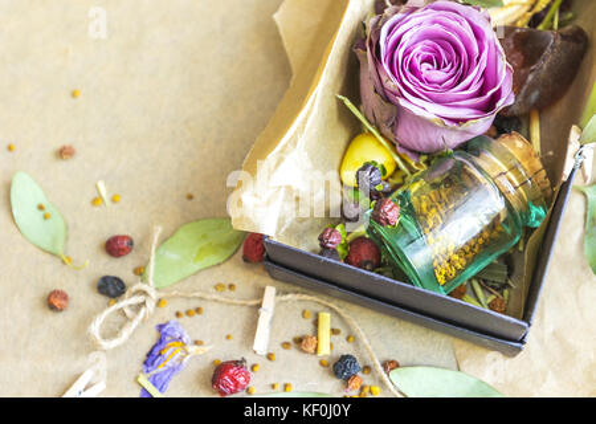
> Measure the straight-line distance from the knotted twine seen at <150, 298> to the dried leaf seen at <440, 383>. [centimetres] Answer in a sentence.
Between the knotted twine seen at <150, 298> and the dried leaf seen at <440, 383>, the distance is 11.2 centimeters.
> What's the z-distance of the green glass jar seen at <465, 212> from the camera? [centimetres] Answer in a sentence.
The camera depth at the green glass jar seen at <465, 212> is 34.2 centimeters.
> Quick one: depth of the knotted twine seen at <150, 298>? [centimetres] Answer in a sentence.
Measured from the camera, the knotted twine seen at <150, 298> is 37.3 centimeters away.
> How far is the dried leaf seen at <440, 383> from where the picture was taken? [centimetres] Answer in a sentence.
From where the picture was taken, the dried leaf seen at <440, 383> is about 36.3 centimeters away.
> distance camera the open black box seen at <416, 297>
[centimetres] Answer in a sentence.
The open black box seen at <416, 297> lies at roughly 34.0 centimeters from the camera.
> From where this photo was taken, how far away is the spot at pixel <274, 65>? [centimetres] Answer in a sentence.
The camera depth at the spot at pixel <274, 65> is 41.3 centimeters.
> Between the green glass jar seen at <465, 212> and the red rosehip berry seen at <231, 378>, what's the distance? [centimetres] Answer in a sentence.
A straight line from the green glass jar seen at <465, 212> to the red rosehip berry seen at <231, 378> would be 10.3 centimeters long.
